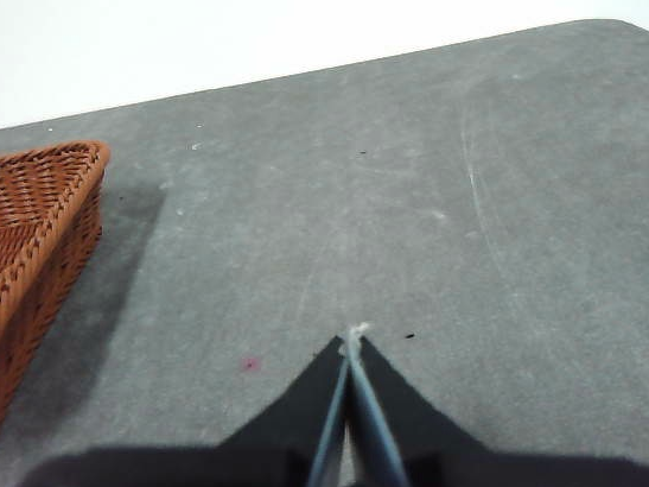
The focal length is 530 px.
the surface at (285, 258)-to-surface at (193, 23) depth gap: 31 centimeters
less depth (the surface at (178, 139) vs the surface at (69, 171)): the surface at (69, 171)
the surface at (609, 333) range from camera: 27 centimeters
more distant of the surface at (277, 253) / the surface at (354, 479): the surface at (277, 253)
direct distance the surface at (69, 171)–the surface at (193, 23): 33 centimeters
